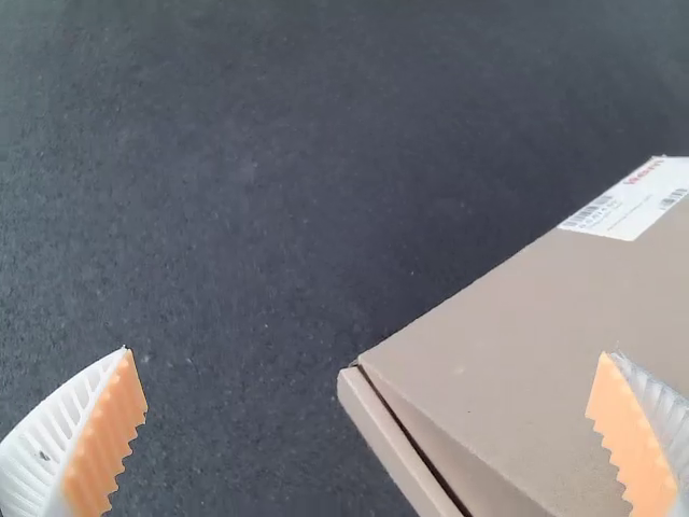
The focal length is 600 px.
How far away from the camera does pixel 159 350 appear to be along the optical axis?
0.928 ft

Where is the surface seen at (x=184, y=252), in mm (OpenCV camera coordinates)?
(-99, -9, 302)

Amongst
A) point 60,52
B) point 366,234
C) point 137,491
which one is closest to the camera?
point 137,491

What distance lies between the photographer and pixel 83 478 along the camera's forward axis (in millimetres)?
88

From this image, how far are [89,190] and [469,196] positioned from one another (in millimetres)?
221

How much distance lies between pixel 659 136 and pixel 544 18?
0.120m

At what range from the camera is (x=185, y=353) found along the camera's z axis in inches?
11.16

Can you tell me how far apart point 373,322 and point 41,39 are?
331mm

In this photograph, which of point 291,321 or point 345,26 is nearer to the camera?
point 291,321

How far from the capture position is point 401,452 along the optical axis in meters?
0.191

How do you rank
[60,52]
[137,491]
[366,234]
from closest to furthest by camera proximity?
[137,491], [366,234], [60,52]

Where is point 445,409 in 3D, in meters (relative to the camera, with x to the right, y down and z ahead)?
(0.024, 0.047, 0.191)

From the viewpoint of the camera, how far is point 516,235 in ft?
1.048

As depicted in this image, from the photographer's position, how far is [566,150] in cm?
34.2

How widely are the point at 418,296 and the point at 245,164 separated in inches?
4.74

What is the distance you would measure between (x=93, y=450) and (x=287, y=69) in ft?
0.982

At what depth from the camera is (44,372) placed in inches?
10.72

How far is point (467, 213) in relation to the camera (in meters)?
0.321

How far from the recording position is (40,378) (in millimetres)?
271

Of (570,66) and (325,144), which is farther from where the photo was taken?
(570,66)

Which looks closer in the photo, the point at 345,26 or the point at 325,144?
the point at 325,144

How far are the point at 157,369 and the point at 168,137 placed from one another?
13.8 cm

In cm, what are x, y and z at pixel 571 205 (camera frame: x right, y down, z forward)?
(11.6, -3.7, 32.9)
